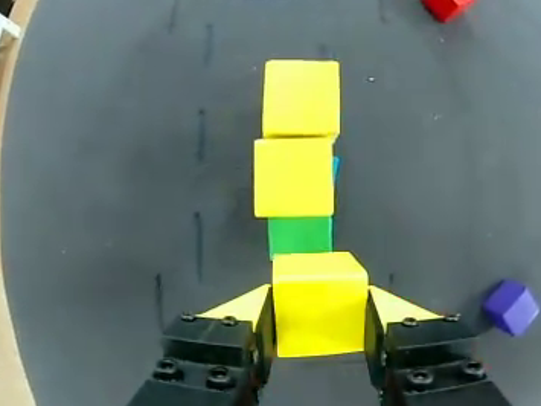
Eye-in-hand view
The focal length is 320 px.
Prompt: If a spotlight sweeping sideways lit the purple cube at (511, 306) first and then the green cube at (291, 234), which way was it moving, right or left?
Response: left

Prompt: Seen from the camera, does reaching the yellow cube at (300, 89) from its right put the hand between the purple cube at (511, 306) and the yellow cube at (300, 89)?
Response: yes

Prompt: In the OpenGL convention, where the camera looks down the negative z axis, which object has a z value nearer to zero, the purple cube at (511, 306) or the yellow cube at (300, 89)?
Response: the yellow cube

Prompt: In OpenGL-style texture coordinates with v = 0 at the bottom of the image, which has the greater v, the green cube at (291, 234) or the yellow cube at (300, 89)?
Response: the yellow cube

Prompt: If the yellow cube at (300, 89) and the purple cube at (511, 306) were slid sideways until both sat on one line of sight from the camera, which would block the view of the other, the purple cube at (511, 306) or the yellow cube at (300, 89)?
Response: the yellow cube

